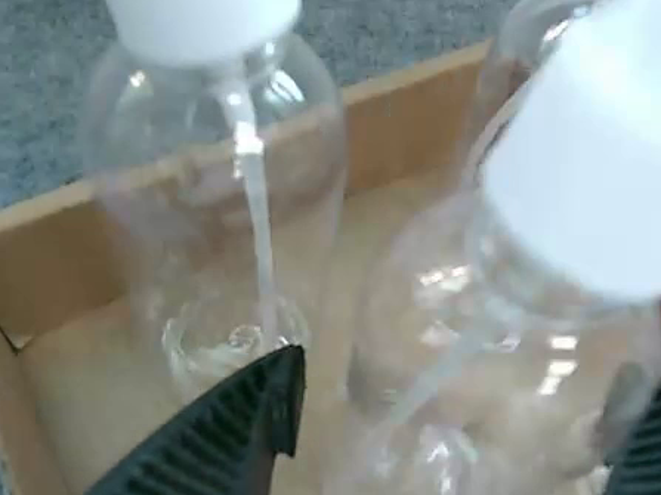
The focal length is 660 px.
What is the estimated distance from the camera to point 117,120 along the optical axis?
9.4 cm

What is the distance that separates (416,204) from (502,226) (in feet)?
0.43

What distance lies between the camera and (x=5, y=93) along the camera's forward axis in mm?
215

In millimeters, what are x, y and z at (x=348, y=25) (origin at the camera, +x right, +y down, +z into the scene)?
(7, -82, 244)

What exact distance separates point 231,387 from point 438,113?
0.380 feet

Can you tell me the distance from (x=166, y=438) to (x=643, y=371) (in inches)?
2.50

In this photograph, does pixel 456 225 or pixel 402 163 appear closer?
pixel 456 225

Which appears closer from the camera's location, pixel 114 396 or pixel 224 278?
pixel 224 278

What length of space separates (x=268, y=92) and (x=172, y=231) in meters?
0.03

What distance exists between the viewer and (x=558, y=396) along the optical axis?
0.08 metres

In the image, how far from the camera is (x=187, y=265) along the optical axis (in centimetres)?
11.2

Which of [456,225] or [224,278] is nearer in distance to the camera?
[456,225]

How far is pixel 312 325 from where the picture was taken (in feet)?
0.57

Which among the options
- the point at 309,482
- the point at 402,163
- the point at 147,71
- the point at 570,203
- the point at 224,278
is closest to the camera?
the point at 570,203

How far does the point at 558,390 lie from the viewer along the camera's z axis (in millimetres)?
81

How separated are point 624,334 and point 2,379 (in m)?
0.12

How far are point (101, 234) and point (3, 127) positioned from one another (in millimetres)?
80

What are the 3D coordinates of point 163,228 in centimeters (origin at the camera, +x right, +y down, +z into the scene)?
(-2.5, -0.3, 10.3)

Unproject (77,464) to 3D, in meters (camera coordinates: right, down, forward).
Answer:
(-0.057, 0.049, 0.155)

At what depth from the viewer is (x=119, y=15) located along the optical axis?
0.260 feet

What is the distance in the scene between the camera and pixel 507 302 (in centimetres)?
7.6

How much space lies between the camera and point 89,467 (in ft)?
0.51

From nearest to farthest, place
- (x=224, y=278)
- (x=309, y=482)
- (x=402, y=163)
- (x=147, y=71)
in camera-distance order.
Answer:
(x=147, y=71) < (x=224, y=278) < (x=309, y=482) < (x=402, y=163)
